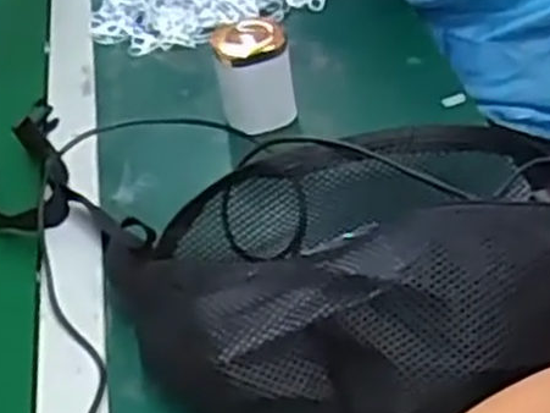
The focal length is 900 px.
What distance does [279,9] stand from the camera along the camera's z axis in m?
0.855

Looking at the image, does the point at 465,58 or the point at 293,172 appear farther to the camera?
the point at 465,58

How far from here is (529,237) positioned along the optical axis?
1.525ft

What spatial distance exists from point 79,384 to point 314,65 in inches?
14.22

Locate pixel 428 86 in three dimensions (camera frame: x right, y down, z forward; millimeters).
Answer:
(123, -96, 721)

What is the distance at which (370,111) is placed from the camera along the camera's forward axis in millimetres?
716

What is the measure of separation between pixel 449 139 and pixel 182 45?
0.352 metres

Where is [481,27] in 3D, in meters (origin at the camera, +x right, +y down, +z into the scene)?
(0.213, -0.184, 0.927)

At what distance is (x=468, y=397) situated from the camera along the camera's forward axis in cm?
43.2

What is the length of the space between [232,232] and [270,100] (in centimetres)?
17.9

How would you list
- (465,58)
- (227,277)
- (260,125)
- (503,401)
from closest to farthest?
(503,401)
(227,277)
(260,125)
(465,58)

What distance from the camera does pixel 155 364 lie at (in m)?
0.533

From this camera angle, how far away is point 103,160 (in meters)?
0.686

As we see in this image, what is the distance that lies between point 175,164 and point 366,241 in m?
0.241

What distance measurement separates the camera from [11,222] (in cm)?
65.5

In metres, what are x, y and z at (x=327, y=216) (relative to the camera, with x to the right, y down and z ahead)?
(0.031, 0.006, 0.537)

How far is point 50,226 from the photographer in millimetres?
650

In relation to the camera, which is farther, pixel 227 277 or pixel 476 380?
pixel 227 277

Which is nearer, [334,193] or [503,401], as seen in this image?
[503,401]

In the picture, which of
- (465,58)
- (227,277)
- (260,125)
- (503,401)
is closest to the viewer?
(503,401)

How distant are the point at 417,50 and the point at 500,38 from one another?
0.614 feet

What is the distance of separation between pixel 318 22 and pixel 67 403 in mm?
455

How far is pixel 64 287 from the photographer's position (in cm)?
58.7
